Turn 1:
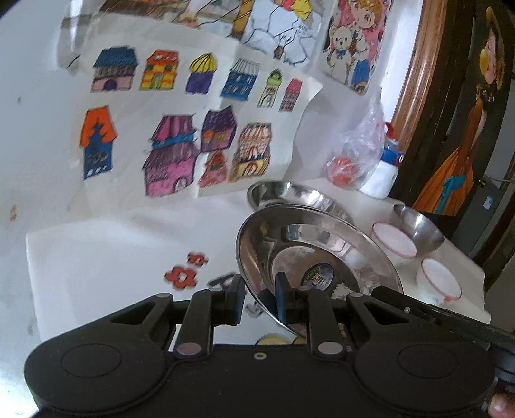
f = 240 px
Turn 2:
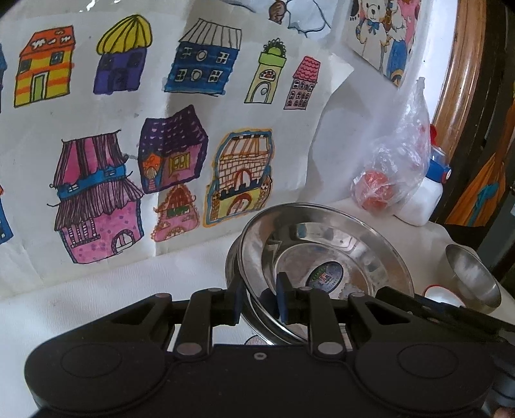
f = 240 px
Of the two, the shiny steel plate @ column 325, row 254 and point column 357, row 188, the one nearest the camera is the shiny steel plate @ column 325, row 254.
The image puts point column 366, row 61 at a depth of 0.258 m.
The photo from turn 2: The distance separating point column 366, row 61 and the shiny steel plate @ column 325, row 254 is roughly 0.274 m.
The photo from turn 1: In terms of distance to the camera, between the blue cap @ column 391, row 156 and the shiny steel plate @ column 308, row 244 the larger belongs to the blue cap.
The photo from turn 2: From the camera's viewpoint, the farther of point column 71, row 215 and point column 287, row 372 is point column 71, row 215.
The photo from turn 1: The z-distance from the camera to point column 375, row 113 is 0.479 m.
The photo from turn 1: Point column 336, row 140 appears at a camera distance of 0.542 m.
